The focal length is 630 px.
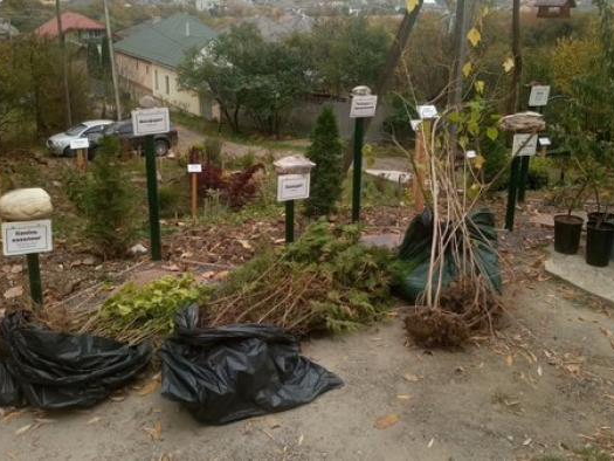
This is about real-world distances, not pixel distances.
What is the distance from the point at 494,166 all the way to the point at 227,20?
37.3 metres

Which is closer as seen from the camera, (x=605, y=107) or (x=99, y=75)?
(x=605, y=107)

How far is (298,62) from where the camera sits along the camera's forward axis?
24.2 metres

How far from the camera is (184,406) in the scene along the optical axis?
10.1ft

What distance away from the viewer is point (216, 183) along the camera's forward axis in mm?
9129

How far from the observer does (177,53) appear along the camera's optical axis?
1188 inches

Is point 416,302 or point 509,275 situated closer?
point 416,302

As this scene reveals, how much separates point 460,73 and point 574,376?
9.95ft

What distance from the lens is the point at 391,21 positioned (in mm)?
26693

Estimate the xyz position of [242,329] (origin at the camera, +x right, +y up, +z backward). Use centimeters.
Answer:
(-33, -50, -322)

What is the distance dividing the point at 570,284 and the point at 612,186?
2.23 meters

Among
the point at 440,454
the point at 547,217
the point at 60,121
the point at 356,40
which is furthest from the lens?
the point at 356,40

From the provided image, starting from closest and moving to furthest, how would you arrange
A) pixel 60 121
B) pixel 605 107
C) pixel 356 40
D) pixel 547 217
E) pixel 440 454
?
pixel 440 454, pixel 605 107, pixel 547 217, pixel 60 121, pixel 356 40

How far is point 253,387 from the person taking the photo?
121 inches

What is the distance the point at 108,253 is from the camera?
4961 millimetres

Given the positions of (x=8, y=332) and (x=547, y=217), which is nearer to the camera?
(x=8, y=332)

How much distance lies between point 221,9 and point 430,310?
5253 centimetres

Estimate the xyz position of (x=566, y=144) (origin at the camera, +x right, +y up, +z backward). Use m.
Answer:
(2.06, 0.68, -4.99)

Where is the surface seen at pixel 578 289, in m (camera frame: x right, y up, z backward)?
(1.99, -0.43, -4.61)

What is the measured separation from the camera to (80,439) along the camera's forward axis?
9.54ft

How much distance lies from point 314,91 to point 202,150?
13.1m

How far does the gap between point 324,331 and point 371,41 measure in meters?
21.0

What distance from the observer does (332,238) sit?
437 centimetres
